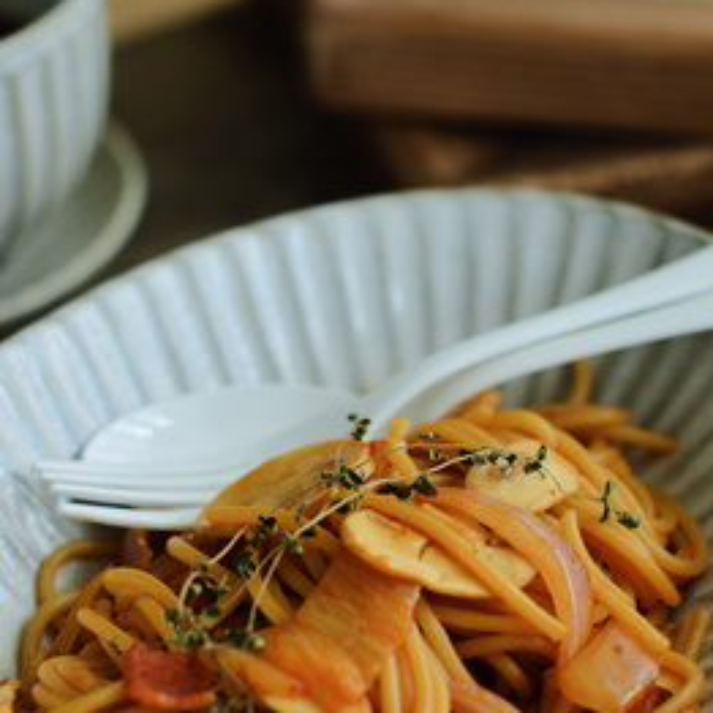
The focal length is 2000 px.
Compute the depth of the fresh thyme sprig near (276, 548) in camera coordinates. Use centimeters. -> 40.1 cm
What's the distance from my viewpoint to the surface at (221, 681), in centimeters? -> 36.9 cm
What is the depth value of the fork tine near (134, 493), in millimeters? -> 434 mm
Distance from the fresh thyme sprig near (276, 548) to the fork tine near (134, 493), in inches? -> 1.9 in
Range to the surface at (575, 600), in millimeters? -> 389 mm
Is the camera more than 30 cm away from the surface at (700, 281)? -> yes
